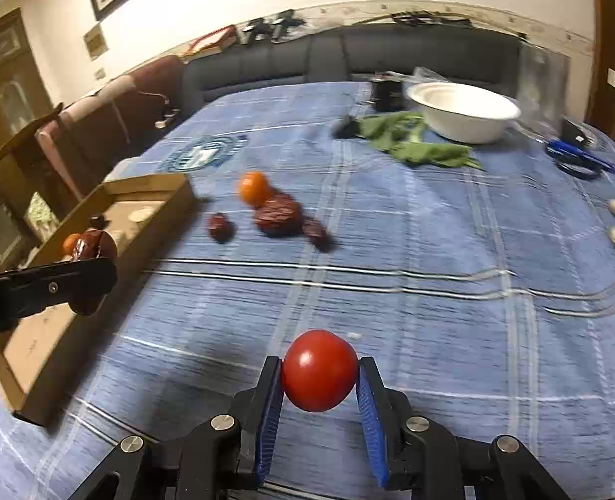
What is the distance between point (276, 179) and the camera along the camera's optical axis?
32.7 centimetres

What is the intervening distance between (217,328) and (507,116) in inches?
14.57

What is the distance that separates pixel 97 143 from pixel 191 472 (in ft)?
5.33

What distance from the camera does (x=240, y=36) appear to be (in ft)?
4.32

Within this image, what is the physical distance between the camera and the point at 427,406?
0.457 feet

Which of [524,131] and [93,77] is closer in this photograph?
[524,131]

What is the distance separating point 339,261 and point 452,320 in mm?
93

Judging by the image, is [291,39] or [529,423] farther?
[291,39]

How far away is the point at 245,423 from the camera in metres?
0.08

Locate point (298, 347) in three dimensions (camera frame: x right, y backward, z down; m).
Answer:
(-0.003, -0.112, 0.037)

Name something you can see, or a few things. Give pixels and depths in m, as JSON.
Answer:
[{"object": "red tomato", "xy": [320, 369], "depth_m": 0.103}]

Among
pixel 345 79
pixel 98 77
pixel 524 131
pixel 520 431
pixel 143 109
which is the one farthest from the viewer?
pixel 98 77

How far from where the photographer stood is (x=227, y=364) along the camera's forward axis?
7.13 inches

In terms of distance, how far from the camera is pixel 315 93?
557mm

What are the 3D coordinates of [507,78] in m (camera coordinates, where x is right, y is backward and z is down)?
(0.757, -0.855, -0.697)

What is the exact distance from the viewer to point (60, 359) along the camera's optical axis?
176mm

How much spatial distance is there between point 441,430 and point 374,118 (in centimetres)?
38.7

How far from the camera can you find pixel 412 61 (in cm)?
98.5
